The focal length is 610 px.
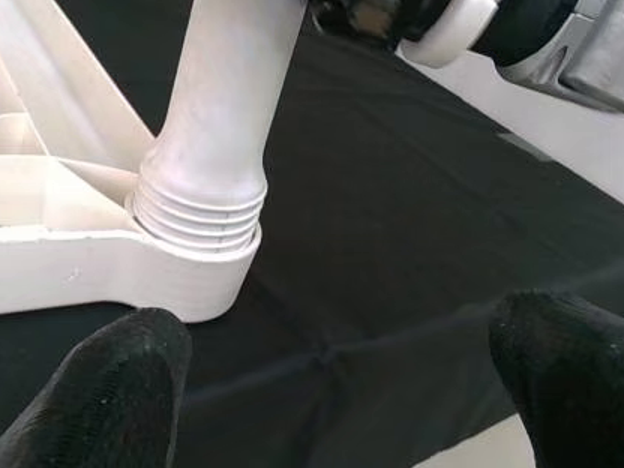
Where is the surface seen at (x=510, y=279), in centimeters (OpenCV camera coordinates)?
(12.6, 2.9, 39.1)

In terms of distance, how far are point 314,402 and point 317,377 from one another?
15 mm

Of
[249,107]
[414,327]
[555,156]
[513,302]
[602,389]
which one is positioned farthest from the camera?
[555,156]

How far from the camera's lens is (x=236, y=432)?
253mm

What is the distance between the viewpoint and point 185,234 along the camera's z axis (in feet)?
0.804

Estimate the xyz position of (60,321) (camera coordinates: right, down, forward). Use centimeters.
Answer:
(-9.9, 3.5, 24.0)

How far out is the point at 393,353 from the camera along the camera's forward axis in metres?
0.302

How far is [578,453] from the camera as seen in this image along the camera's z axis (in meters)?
0.075

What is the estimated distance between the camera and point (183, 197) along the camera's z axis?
9.44 inches

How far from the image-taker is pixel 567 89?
8.05 inches

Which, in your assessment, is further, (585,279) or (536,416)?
(585,279)

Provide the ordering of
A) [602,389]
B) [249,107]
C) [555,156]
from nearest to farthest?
1. [602,389]
2. [249,107]
3. [555,156]

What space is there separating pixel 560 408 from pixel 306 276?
232 millimetres

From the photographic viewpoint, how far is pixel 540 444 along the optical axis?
0.084 metres

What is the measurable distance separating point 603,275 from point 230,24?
1.185 ft

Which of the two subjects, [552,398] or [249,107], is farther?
[249,107]

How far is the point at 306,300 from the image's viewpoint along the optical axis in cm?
29.3

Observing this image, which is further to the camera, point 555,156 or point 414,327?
point 555,156

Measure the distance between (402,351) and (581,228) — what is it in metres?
0.267

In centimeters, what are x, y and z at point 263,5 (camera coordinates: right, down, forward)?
(-1.6, -7.4, 20.0)

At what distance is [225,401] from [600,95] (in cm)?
17.4

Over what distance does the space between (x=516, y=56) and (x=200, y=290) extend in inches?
5.89

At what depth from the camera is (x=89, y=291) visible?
0.246m
